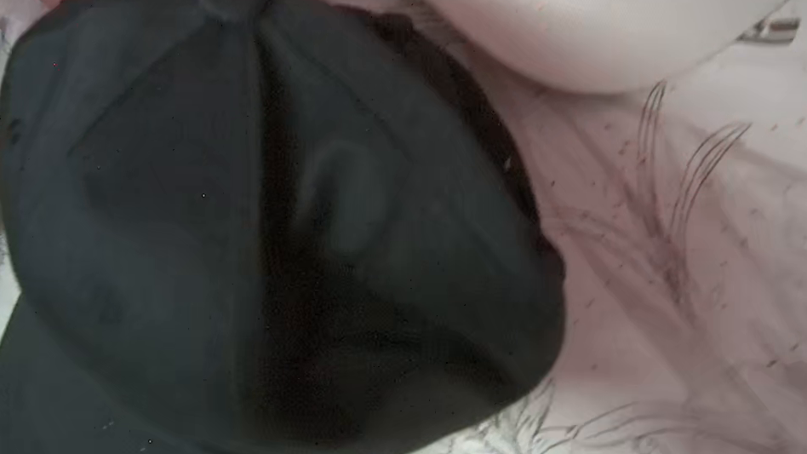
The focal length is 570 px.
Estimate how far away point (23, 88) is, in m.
0.17
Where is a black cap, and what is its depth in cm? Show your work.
Pixel: (289, 267)
Edges: (21, 295), (562, 328)
Apparent size = √((562 - 21)² + (328 - 295)²) = 542 px
Physical size ≈ 14.2 cm
Distance from the camera = focal length × physical size / apparent size = 570 × 14.2 / 542 = 14.9 cm
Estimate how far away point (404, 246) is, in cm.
13.1
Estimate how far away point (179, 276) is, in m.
0.13
